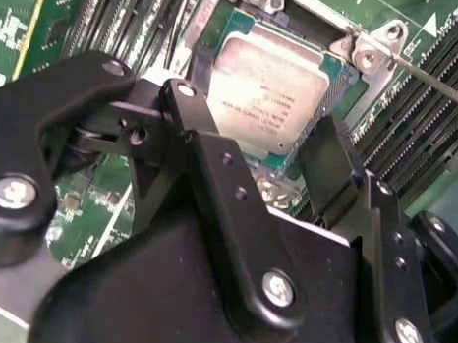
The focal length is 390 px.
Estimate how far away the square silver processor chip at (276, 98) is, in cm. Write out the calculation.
Real size ≈ 4.2 cm
Edges: (212, 68), (312, 115)
Size in pixels = √((312 − 212)² + (115 − 68)²) = 110 px
Depth = focal length × real size / size in pixels = 390 × 4.2 / 110 = 14.9 cm
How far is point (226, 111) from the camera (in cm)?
15.0
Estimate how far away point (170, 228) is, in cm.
7.2
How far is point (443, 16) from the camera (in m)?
0.14
